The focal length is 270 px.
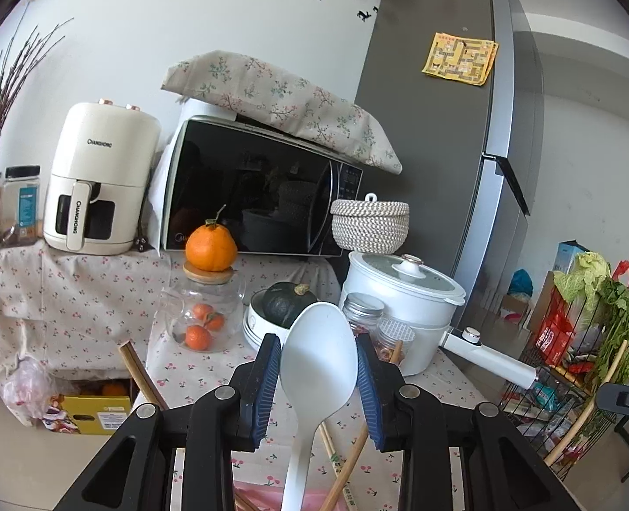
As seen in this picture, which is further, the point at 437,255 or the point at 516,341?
the point at 516,341

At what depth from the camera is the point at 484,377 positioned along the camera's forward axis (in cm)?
93.4

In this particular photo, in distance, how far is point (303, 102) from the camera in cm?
48.0

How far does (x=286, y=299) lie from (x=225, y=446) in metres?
0.37

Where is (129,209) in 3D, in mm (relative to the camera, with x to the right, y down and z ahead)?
(-364, -96, 433)

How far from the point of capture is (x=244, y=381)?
77 mm

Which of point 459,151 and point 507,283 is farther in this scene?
point 507,283

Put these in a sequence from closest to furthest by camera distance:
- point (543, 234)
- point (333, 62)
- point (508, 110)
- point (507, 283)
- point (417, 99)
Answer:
point (508, 110) < point (417, 99) < point (333, 62) < point (507, 283) < point (543, 234)

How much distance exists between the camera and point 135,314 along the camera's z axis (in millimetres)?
453

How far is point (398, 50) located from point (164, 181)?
930 millimetres

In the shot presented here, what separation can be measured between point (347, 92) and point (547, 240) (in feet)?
8.48

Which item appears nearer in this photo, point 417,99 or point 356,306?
point 356,306

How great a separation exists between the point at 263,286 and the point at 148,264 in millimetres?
279

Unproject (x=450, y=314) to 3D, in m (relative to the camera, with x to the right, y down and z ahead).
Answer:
(0.235, 0.099, 0.413)

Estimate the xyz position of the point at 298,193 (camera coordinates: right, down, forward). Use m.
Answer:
(-0.037, -0.137, 0.587)

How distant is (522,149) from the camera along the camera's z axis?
2.096 ft

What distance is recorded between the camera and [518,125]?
0.56 meters

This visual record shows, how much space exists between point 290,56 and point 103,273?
0.85 metres

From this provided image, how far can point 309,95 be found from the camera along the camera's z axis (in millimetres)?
481

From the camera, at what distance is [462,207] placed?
0.63 m

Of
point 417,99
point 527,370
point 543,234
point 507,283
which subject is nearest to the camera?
point 527,370

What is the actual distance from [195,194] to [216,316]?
0.22m

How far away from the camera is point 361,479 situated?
0.727 ft
